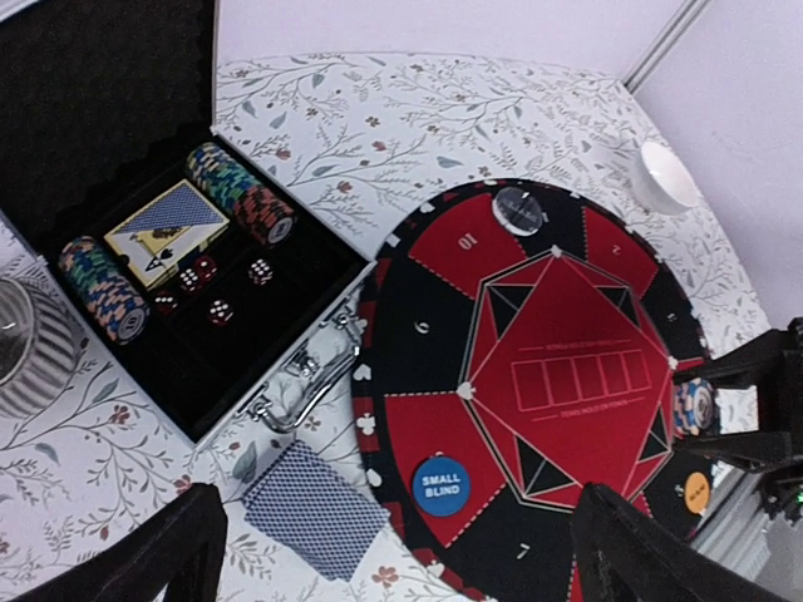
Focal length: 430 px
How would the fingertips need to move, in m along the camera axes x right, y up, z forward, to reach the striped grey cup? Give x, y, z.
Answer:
(-0.236, 0.022, 0.117)
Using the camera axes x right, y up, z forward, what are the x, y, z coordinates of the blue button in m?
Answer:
(0.035, -0.150, 0.314)
